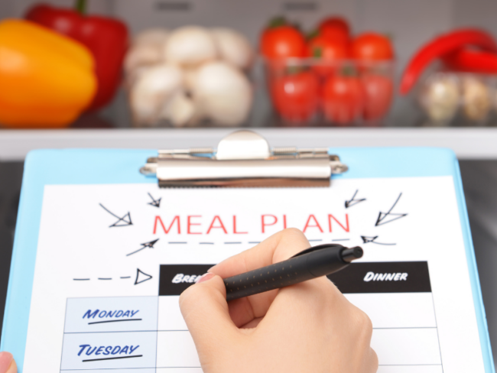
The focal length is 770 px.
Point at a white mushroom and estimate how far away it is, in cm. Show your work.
Location: (222, 93)
Edges: (203, 65), (241, 122)
Apparent span = sqrt((241 - 203)**2 + (122 - 65)**2) = 69 px
Real span ~ 5.4 cm
Depth = focal length * real span / apparent span = 770 * 5.4 / 69 = 60.3 cm
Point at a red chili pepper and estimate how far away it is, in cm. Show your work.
Location: (443, 50)
Edges: (401, 75), (486, 32)
Apparent span = sqrt((486 - 401)**2 + (75 - 32)**2) = 95 px
Real span ~ 8.0 cm
Depth = focal length * real span / apparent span = 770 * 8.0 / 95 = 64.8 cm
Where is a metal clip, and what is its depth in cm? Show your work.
Location: (244, 164)
Edges: (141, 167), (345, 166)
Apparent span = sqrt((345 - 141)**2 + (167 - 166)**2) = 204 px
Real span ~ 11.8 cm
Depth = focal length * real span / apparent span = 770 * 11.8 / 204 = 44.5 cm
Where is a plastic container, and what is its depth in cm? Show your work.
Location: (329, 92)
Edges: (267, 89), (392, 95)
Apparent span = sqrt((392 - 267)**2 + (95 - 89)**2) = 125 px
Real span ~ 10.2 cm
Depth = focal length * real span / apparent span = 770 * 10.2 / 125 = 62.8 cm
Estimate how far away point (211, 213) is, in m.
0.435
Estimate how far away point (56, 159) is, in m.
0.447
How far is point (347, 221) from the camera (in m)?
0.433
